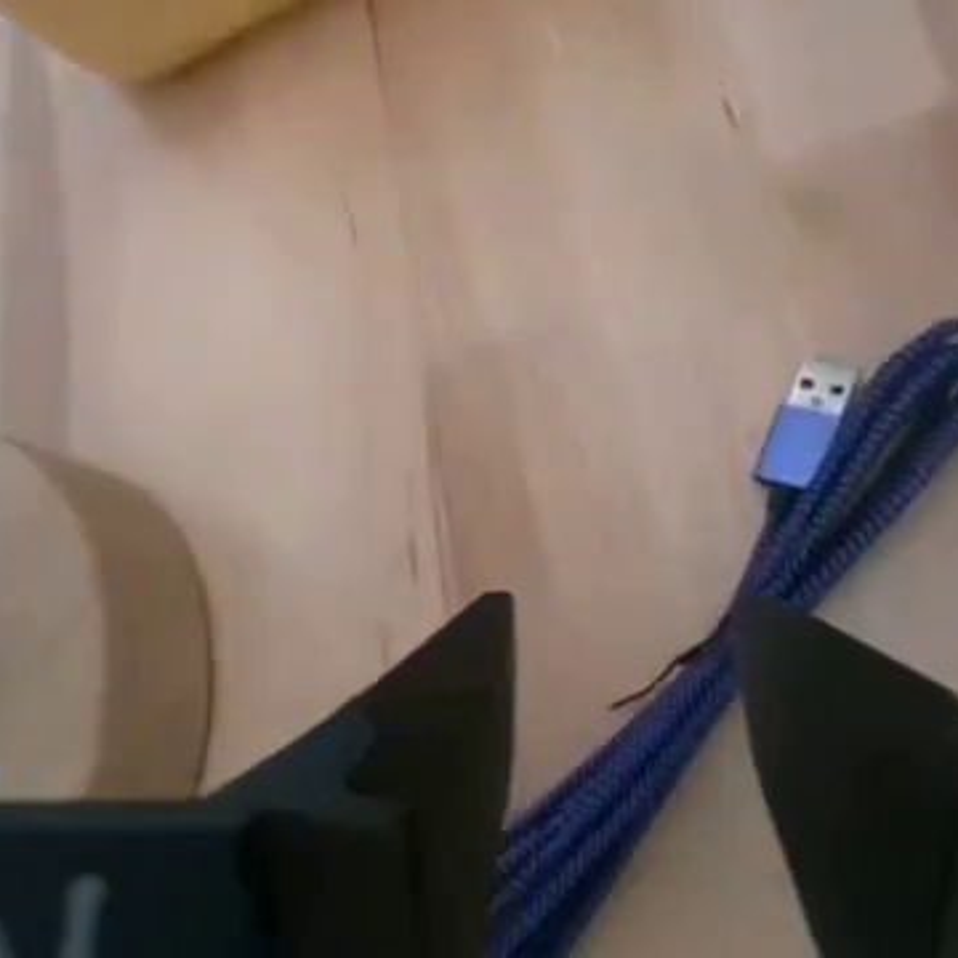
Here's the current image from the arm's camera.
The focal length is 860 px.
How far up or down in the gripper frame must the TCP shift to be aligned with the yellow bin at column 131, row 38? Up: 9.4cm.
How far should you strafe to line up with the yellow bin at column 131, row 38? Left: 13.4cm.
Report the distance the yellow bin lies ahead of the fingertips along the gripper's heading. 18.1cm.
